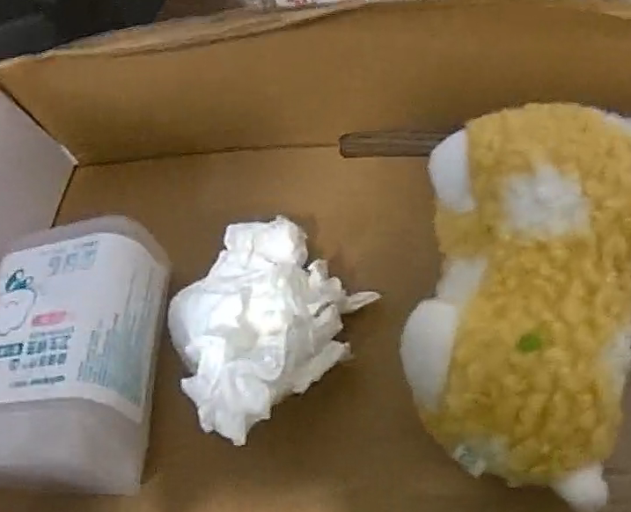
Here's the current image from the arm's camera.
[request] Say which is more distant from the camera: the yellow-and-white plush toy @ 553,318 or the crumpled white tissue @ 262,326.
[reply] crumpled white tissue
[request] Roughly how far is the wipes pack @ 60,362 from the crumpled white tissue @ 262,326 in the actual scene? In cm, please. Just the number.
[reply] 6.4
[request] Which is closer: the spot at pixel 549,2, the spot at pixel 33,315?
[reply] spot at pixel 549,2
